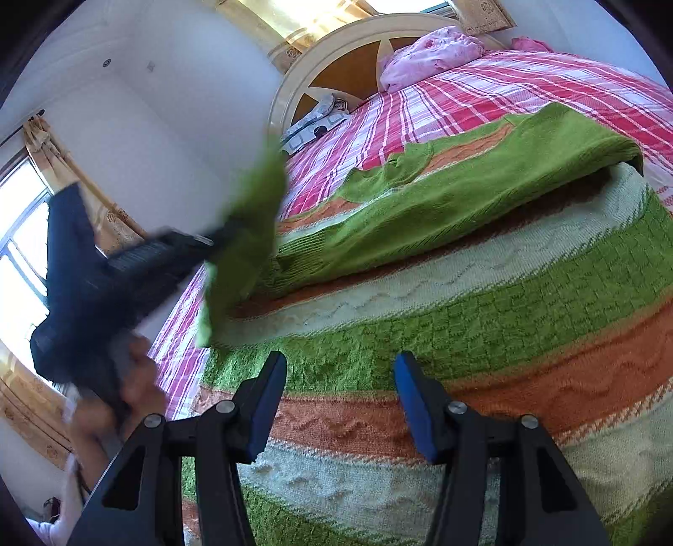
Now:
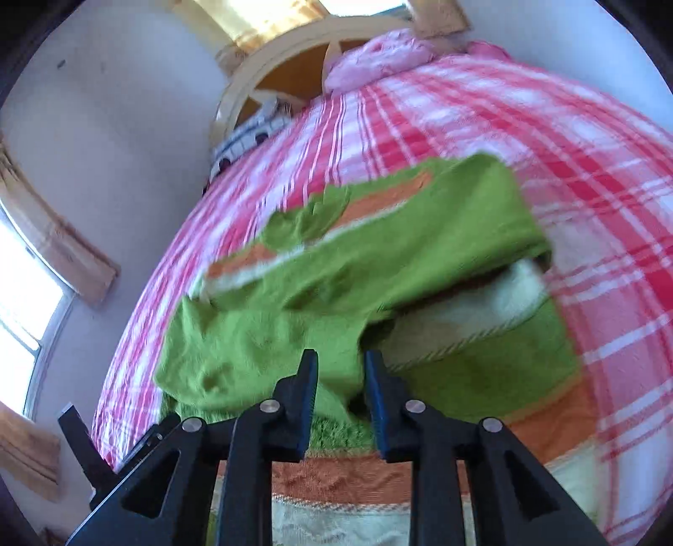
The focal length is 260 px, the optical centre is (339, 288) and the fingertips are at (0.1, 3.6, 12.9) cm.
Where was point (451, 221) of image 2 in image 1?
[542, 150]
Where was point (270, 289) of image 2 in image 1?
[356, 228]
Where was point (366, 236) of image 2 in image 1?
[461, 172]
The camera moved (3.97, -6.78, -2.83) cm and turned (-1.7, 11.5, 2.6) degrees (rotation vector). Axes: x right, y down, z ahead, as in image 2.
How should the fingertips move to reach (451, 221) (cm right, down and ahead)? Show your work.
In image 1: (542, 150)
Lens distortion: too large to triangulate
Estimated depth ≈ 18.9 cm
Right of the camera ≈ 9.0 cm
Down from the camera ≈ -5.4 cm
Offset = (right, down, depth) − fingertips = (9.0, -5.4, 18.9) − (0.1, 3.6, 12.9) = (8.9, -9.0, 6.0) cm
Between the fingers? no
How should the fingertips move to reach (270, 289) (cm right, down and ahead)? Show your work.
In image 1: (356, 228)
Lens distortion: small
Without the rotation = (356, 228) rotated by (1.7, -11.5, -2.6) degrees = (301, 220)
Disparity in y = 220 − 289 = -69 px
Pixels from centre = 220 − 288 = -68 px
Depth = (focal length × move down − pixels from centre × move ahead) / disparity = (260 × (-6.78) − (-68) × (-2.83)) / (-69) = (-1762.8 − 192.44) / (-69) = -1955.24 / (-69) = 28.3 cm
Right of the camera ≈ -7.8 cm
Down from the camera ≈ 0.0 cm
Offset = (right, down, depth) − fingertips = (-7.8, 0.0, 28.3) − (0.1, 3.6, 12.9) = (-7.9, -3.6, 15.4) cm
Between the fingers? no
